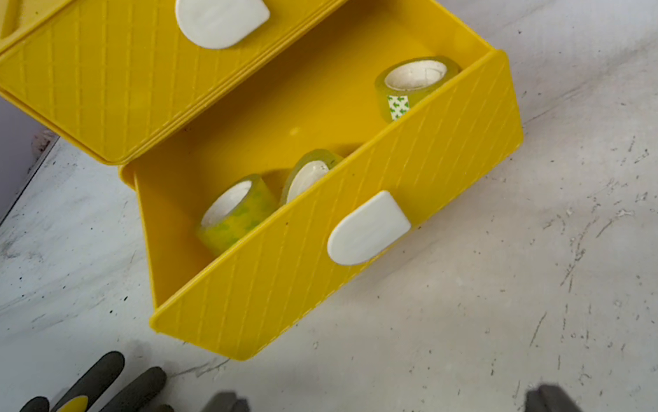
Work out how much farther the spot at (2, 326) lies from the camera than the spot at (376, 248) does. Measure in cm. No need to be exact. 29 centimeters.
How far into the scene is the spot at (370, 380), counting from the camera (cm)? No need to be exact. 30 centimeters.
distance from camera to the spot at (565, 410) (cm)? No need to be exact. 8 centimeters.
